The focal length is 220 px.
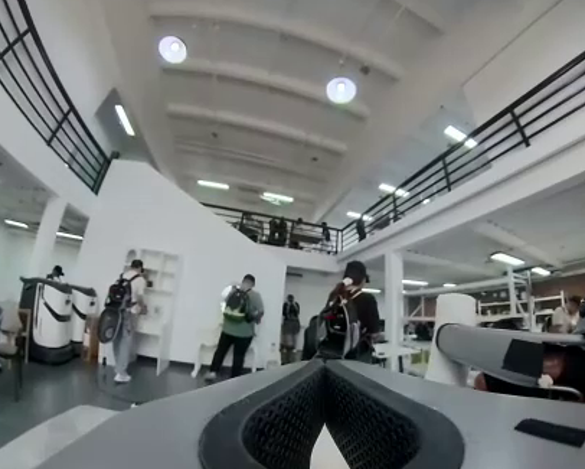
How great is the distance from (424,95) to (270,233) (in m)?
4.664

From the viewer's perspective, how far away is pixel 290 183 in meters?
8.138

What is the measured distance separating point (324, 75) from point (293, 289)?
5370 millimetres

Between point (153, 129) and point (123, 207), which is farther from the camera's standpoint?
point (153, 129)

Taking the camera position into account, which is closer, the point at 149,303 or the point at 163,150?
the point at 149,303

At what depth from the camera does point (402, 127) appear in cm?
396.9

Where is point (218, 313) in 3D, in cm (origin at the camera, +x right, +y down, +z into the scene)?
(-123.2, 127.4, 337.0)

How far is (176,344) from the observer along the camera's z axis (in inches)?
120.75

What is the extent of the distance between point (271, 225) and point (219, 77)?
12.770 ft

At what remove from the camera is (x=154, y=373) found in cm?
250.2

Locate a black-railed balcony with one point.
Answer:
(572, 81)

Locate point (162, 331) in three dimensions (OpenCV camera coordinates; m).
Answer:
(-1.898, 1.335, 2.748)

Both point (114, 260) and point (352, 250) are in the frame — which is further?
point (352, 250)

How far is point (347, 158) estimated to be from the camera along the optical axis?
6.197 metres

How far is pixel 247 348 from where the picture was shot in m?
3.111

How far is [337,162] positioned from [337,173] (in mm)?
435

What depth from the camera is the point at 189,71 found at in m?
4.414

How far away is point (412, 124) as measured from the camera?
3700mm
